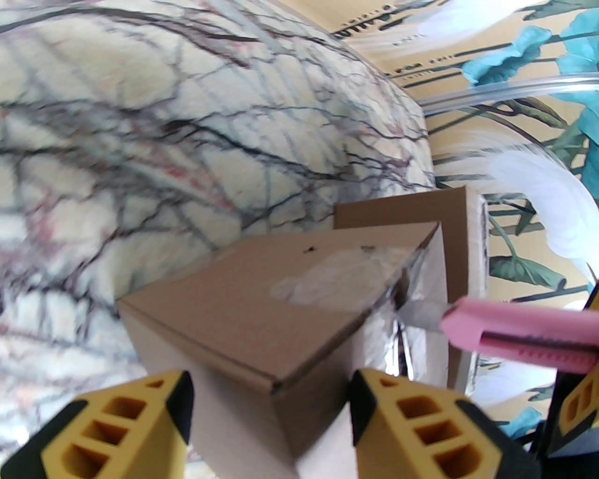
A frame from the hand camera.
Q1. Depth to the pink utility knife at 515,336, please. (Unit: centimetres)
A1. Approx. 7.2 cm

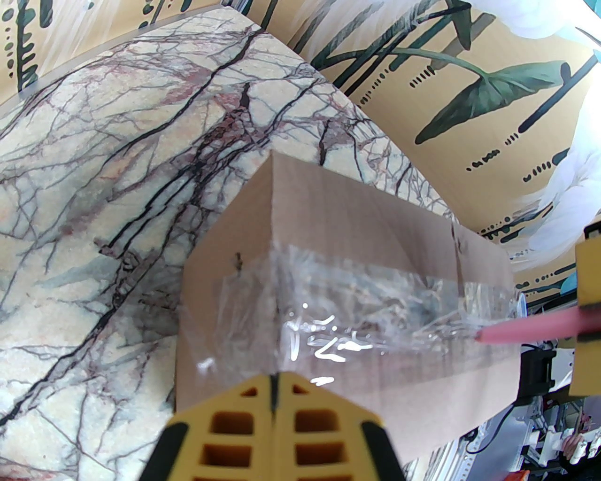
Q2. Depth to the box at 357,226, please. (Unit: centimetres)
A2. Approx. 12.5 cm

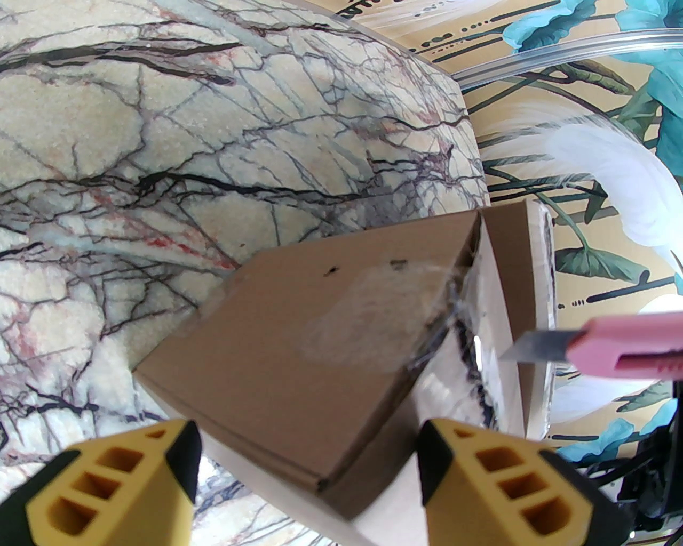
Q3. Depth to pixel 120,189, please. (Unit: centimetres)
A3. Approx. 19.4 cm

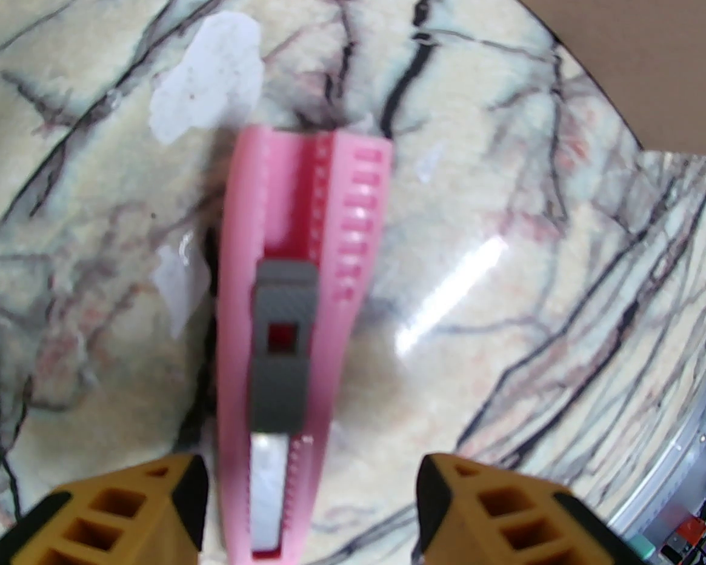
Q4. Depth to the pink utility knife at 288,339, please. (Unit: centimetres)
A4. Approx. 8.7 cm

